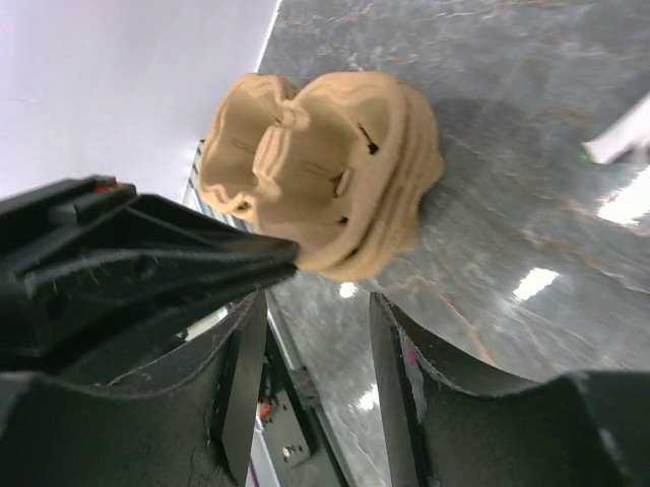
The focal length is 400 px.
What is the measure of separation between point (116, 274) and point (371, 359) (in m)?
0.208

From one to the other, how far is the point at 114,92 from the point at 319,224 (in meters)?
0.352

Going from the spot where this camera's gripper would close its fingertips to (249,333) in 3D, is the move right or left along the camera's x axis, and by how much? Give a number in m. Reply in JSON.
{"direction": "left", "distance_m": 0.019}

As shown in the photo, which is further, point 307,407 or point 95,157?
point 95,157

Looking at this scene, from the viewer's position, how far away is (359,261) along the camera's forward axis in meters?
0.188

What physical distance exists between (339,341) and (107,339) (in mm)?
214

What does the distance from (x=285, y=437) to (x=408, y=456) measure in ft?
1.123

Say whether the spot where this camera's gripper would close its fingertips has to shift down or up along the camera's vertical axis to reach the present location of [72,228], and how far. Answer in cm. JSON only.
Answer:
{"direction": "up", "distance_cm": 2.6}

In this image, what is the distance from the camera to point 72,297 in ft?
0.388

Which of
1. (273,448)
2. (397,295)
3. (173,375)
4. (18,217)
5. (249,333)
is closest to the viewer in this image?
(173,375)

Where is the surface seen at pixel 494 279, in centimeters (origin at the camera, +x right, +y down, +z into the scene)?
(9.0, 1.9, 20.9)

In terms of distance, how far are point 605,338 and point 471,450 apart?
0.151 meters

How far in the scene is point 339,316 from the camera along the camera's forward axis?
0.321 metres

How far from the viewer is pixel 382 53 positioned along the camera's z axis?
26.1 centimetres

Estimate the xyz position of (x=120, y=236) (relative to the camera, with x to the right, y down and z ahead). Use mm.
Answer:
(-85, -3, 166)

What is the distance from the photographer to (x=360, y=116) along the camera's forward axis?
21.1 cm

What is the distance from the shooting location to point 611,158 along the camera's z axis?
0.158 m

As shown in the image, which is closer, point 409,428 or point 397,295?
point 409,428

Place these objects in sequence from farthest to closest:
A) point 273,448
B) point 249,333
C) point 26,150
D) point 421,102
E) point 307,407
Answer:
point 26,150
point 273,448
point 307,407
point 421,102
point 249,333

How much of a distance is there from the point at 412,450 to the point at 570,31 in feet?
0.605

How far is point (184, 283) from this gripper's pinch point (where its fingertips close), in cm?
5.4

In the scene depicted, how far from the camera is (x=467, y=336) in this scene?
22.5cm

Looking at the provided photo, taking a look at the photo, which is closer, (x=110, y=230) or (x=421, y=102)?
(x=110, y=230)

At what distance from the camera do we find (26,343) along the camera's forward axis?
109 millimetres

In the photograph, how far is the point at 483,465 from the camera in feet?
0.178

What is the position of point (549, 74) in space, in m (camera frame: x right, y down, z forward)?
(0.103, -0.077, 0.178)

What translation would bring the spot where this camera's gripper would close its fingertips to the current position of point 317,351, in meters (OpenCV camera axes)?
(-0.003, 0.074, 0.203)
